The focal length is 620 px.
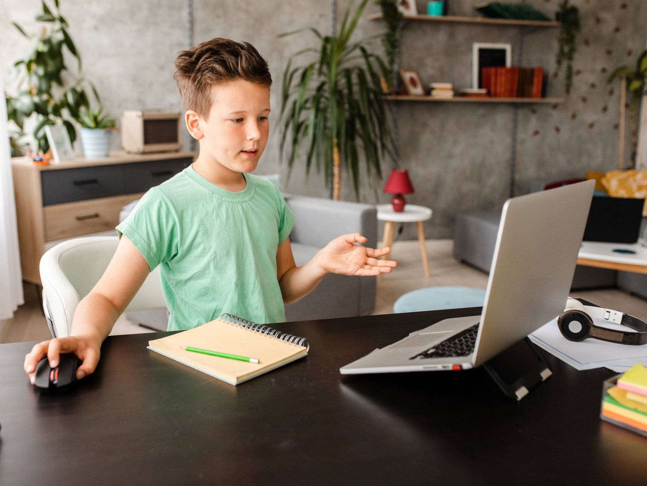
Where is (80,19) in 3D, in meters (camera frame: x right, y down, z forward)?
(-1.64, -1.51, 4.16)

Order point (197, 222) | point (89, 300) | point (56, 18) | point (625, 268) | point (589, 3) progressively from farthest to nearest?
point (589, 3), point (56, 18), point (625, 268), point (197, 222), point (89, 300)

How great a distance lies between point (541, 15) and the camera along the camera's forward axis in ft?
16.9

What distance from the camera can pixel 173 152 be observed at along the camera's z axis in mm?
4200

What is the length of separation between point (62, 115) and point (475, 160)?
338 cm

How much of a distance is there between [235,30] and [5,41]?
1583 millimetres

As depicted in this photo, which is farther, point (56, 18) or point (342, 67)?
point (342, 67)

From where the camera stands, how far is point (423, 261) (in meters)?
4.29

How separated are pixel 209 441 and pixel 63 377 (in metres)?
0.27

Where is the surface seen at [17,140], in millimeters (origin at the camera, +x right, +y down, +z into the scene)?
(-1922, -644, 3861)

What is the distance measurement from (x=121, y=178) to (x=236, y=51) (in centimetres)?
275

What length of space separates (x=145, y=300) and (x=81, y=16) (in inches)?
129

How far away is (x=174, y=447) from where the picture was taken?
736 mm

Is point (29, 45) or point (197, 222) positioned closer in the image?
point (197, 222)

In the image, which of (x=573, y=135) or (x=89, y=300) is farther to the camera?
(x=573, y=135)

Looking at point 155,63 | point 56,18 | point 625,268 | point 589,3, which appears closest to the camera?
point 625,268

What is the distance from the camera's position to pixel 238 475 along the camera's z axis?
0.68 metres

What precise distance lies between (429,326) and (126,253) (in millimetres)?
579

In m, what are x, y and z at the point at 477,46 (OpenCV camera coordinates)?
(1.30, -1.65, 5.20)

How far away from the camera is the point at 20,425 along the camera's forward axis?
2.59 ft

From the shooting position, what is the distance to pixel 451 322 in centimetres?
111

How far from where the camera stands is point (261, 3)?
4698 mm

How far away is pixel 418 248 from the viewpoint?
5139mm
